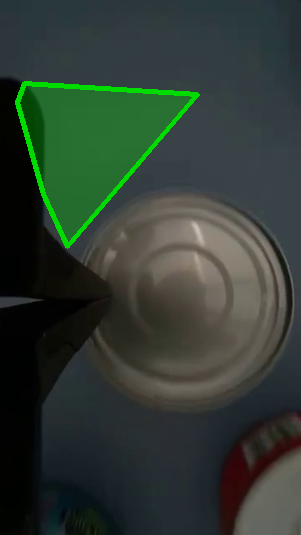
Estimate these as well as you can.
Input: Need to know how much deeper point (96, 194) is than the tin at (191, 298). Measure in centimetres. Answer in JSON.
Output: {"estimate_cm": 4.4}
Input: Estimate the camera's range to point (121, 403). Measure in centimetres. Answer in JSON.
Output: {"estimate_cm": 13.8}
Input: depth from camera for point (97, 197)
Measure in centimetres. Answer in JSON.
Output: {"estimate_cm": 15.9}
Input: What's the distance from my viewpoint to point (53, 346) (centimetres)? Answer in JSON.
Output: {"estimate_cm": 6.0}
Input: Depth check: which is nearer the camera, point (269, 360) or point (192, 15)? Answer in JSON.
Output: {"estimate": "point (269, 360)"}
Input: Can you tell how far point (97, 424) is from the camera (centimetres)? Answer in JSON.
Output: {"estimate_cm": 13.7}
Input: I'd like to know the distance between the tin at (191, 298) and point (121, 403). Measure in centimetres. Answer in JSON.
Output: {"estimate_cm": 6.9}
